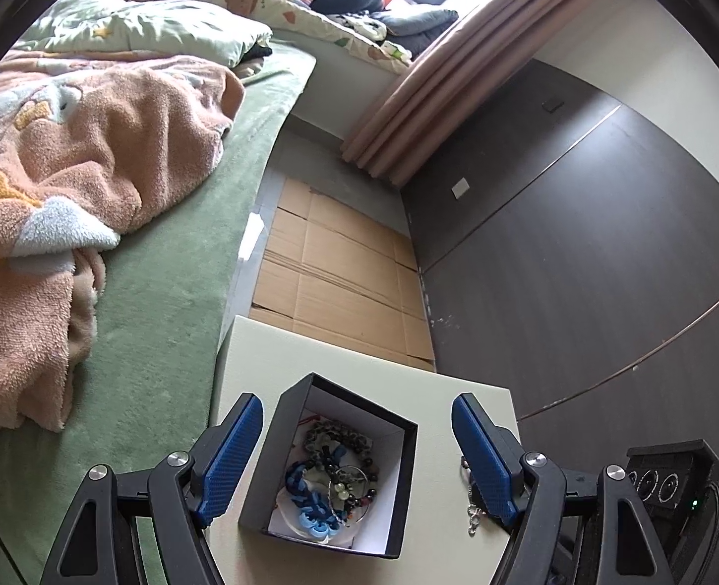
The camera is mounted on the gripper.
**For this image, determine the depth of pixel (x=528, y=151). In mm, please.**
~999 mm

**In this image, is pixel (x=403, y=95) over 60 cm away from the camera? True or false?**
true

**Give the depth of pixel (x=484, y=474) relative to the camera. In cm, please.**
~7.7 cm

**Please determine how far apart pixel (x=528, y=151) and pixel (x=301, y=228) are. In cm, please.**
~95.4 cm

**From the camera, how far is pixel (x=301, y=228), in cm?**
~107.8 cm

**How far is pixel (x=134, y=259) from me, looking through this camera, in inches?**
~8.5 in

